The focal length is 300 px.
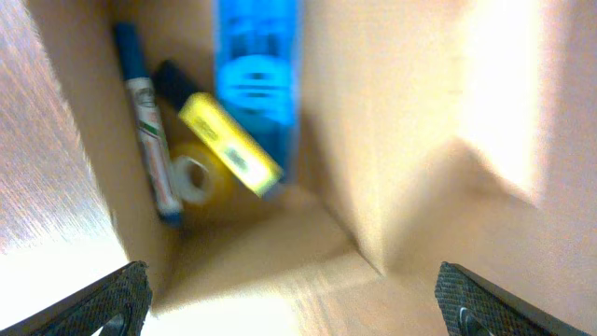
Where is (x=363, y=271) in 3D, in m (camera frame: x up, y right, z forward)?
(-0.064, 0.042, 0.186)

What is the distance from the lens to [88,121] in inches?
5.87

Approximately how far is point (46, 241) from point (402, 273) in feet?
1.099

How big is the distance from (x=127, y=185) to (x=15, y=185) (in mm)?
130

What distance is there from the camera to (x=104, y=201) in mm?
147

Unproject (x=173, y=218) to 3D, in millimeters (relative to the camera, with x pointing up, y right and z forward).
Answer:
(-38, -90, 221)

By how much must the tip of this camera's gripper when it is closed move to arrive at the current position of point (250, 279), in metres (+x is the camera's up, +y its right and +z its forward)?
(-0.034, -0.028, 0.091)

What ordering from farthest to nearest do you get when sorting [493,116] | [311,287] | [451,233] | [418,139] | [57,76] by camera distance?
[451,233], [493,116], [418,139], [311,287], [57,76]

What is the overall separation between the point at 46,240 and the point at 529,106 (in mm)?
386

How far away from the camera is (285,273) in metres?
0.185

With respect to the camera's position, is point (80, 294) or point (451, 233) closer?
point (80, 294)

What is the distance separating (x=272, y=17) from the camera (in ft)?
0.709

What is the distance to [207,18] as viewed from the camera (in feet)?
0.738

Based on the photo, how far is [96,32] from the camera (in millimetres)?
182

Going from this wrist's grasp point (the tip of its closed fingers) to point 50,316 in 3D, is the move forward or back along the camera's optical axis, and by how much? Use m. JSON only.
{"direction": "back", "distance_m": 0.034}

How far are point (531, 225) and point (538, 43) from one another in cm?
23.3

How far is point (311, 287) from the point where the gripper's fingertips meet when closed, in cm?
9.5

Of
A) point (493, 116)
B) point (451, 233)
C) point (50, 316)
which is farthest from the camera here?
point (451, 233)

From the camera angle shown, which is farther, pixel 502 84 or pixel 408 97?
pixel 502 84

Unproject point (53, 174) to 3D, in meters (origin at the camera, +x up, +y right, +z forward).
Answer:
(-0.006, -0.190, 0.235)

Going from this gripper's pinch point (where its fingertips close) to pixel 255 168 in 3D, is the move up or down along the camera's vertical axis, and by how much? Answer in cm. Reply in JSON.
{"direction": "up", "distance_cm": 3.4}

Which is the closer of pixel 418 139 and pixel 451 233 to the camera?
pixel 418 139

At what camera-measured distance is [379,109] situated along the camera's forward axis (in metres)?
0.175

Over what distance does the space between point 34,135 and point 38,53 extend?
0.196 ft

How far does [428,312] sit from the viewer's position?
348mm

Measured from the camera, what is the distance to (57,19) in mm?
141

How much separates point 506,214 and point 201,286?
12.74 inches
